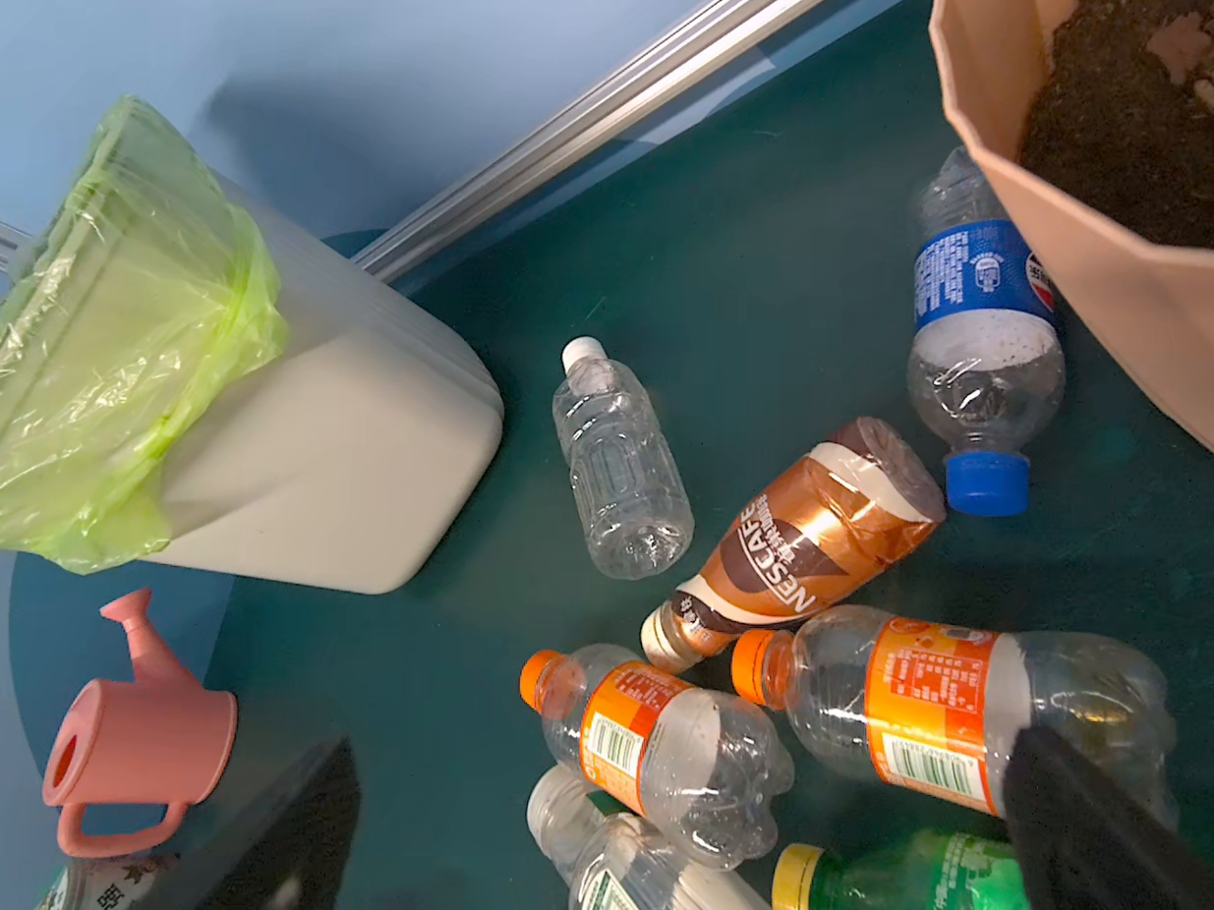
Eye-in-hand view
Prompt: Compared with the bottle at pixel (x=623, y=474), does the white cap at pixel (x=668, y=657) have more room between it and the photo's top edge?
Response: yes

Prompt: A scanner reads this picture one horizontal line at a time, beginning with the bottom line. Which of the bottle at pixel (x=623, y=474) or the white cap at pixel (x=668, y=657) does it reach first?
Response: the white cap

